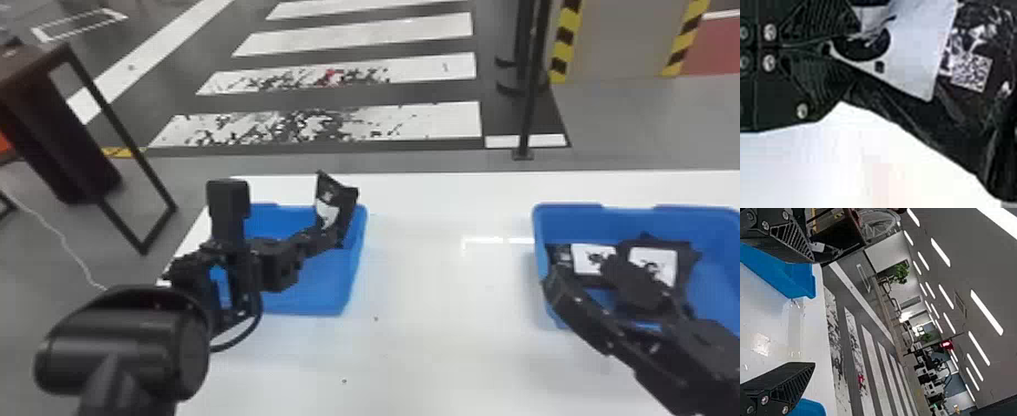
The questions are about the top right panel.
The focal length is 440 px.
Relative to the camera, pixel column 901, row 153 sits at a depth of 45cm.
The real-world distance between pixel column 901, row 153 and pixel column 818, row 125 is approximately 11cm.
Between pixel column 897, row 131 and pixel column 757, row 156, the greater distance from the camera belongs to pixel column 897, row 131.
